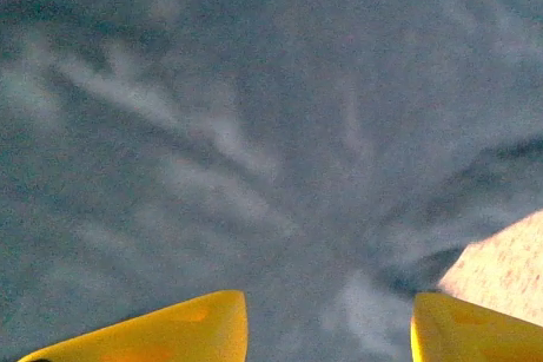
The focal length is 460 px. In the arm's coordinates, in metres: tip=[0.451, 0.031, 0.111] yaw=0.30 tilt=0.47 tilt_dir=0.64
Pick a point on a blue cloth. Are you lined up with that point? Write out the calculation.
Blue cloth: at (252, 99)
Spot straight below the gripper: (219, 160)
Error right in the picture ≈ 0.014 m
Error up in the picture ≈ 0.023 m
Picture right, in the arm's axes = (cos(yaw), sin(yaw)) = (cos(0.30), sin(0.30)) = (0.955, 0.296)
Picture up, in the arm's axes = (-sin(yaw), cos(yaw)) = (-0.296, 0.955)
Move = error right · picture right + error up · picture up = 0.014 · (0.955, 0.296) + 0.023 · (-0.296, 0.955) = (0.007, 0.026) m
Goal = tip + move = (0.451, 0.031) + (0.007, 0.026) = (0.458, 0.057) m
Length of the move = √(0.007² + 0.026²) = 0.027 m
Lined up (within 0.02 m)? 0.027 ≥ 0.02, so no
